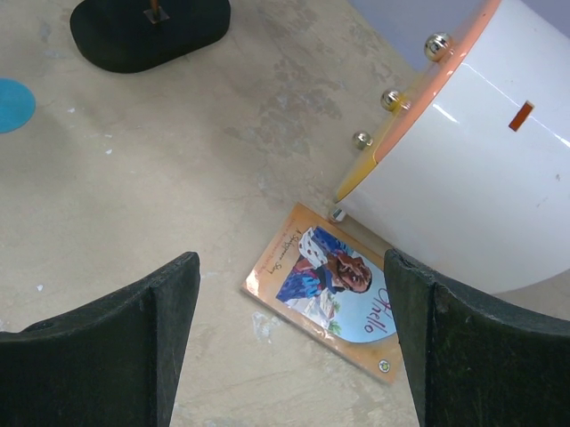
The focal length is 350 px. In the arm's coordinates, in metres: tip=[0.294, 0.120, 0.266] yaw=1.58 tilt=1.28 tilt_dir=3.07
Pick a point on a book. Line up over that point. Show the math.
Book: at (315, 276)
Spot straight below the gripper: (234, 317)
Gap right in the image ≈ 0.090 m
Gap up in the image ≈ 0.047 m
Image right, in the arm's axes = (cos(yaw), sin(yaw)) = (cos(1.58), sin(1.58)) = (-0.009, 1.000)
Image up, in the arm's axes = (-sin(yaw), cos(yaw)) = (-1.000, -0.009)
Move = gap right × image right + gap up × image up = 0.090 × (-0.009, 1.000) + 0.047 × (-1.000, -0.009) = (-0.048, 0.090) m
Target = tip + move = (0.294, 0.120) + (-0.048, 0.090) = (0.246, 0.210) m
Length of the move = √((-0.048)² + 0.090²) = 0.102 m
Lined up before the move (within 0.02 m)? 0.102 ≥ 0.02, so no
